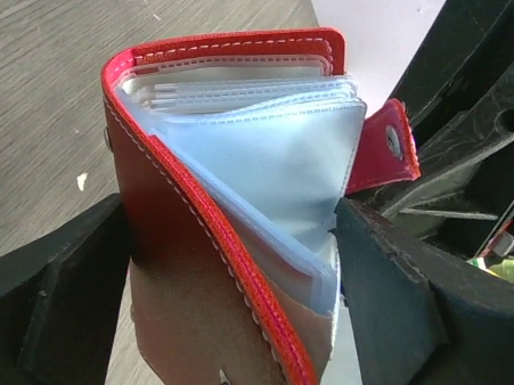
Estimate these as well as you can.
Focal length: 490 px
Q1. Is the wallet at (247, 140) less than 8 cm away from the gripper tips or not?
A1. yes

